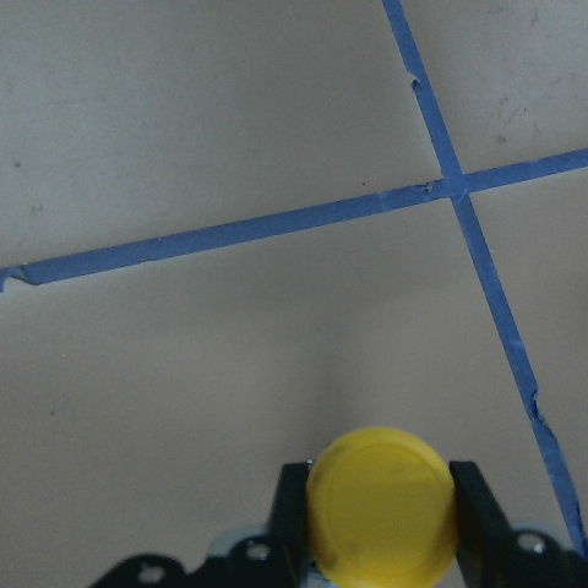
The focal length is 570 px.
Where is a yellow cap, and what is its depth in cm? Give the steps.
Position in the image: (380, 496)
Opposite edges: (308, 507), (455, 507)
Size in the image = 455 − 308 = 147 px
Physical size ≈ 3.7 cm
Distance = focal length × physical size ÷ size in the image = 570 × 3.7 ÷ 147 = 14.3 cm
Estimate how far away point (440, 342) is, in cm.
25.8
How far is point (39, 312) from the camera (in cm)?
23.1
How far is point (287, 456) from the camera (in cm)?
23.4
